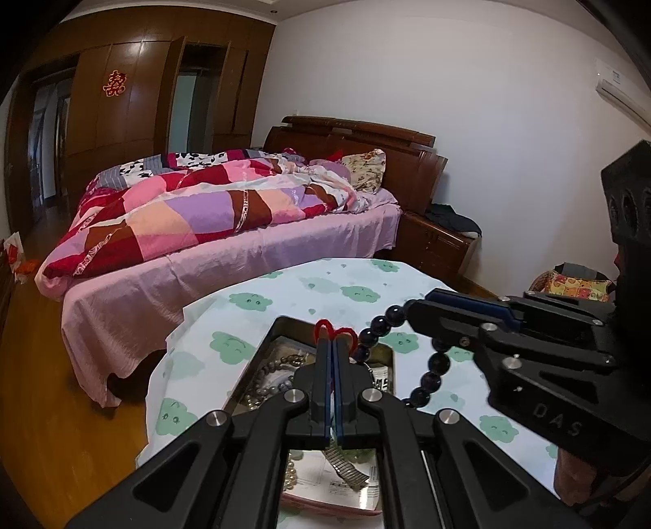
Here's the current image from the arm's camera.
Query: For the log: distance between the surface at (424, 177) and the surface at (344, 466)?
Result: about 1.83 m
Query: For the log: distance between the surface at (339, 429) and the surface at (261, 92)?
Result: about 3.91 m
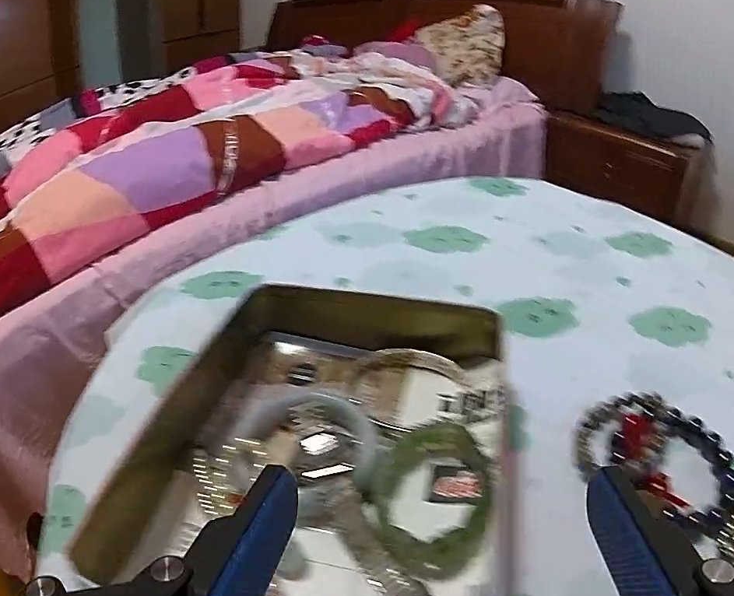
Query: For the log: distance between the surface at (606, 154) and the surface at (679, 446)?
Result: about 1.49 m
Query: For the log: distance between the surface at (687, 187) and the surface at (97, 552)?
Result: about 1.74 m
